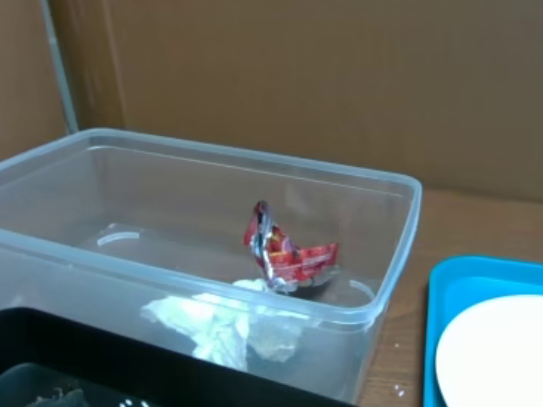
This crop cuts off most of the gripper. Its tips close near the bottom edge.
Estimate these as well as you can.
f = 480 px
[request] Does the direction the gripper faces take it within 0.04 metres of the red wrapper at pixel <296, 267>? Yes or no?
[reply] no
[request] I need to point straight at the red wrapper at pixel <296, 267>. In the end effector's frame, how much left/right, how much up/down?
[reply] Left 16 millimetres, down 99 millimetres.
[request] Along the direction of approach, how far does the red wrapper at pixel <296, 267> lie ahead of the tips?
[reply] About 228 millimetres.
